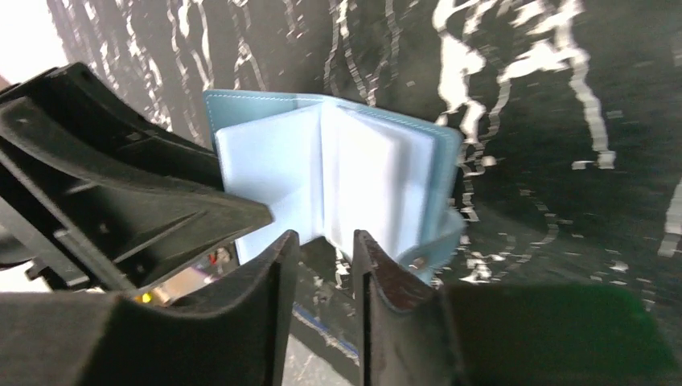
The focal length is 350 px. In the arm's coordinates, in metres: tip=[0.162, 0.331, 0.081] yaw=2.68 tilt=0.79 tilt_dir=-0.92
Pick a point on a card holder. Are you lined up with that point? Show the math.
Card holder: at (347, 164)
Spot straight below the gripper: (396, 187)
Offset right in the image ≈ -0.036 m
Offset up in the image ≈ 0.001 m
Image right, in the arm's axes = (cos(yaw), sin(yaw)) = (cos(2.68), sin(2.68)) = (-0.895, 0.445)
Image up, in the arm's axes = (-sin(yaw), cos(yaw)) = (-0.445, -0.895)
Move = offset right · image right + offset up · image up = -0.036 · (-0.895, 0.445) + 0.001 · (-0.445, -0.895) = (0.032, -0.017) m
New position = tip + move = (0.162, 0.331) + (0.032, -0.017) = (0.194, 0.314) m
Distance to move = √(0.032² + (-0.017)²) = 0.036 m
Lined up (within 0.02 m)? 0.036 ≥ 0.02, so no
